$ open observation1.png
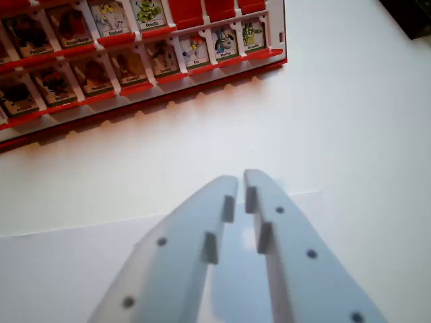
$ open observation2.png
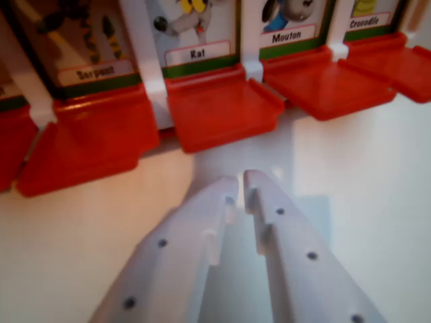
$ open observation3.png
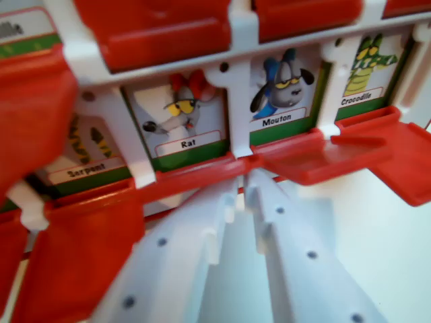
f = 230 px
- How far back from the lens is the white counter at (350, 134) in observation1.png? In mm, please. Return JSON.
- {"value_mm": 242}
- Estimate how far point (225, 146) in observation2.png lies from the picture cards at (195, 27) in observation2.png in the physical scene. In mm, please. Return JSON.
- {"value_mm": 45}
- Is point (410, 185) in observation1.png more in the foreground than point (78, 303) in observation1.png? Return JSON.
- {"value": false}
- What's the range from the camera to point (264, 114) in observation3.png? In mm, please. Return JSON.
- {"value_mm": 76}
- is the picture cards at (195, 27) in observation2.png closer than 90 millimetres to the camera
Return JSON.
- {"value": true}
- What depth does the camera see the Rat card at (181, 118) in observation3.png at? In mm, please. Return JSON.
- {"value_mm": 68}
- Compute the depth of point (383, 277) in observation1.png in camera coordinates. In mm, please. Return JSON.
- {"value_mm": 198}
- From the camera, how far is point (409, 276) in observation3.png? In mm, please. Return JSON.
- {"value_mm": 105}
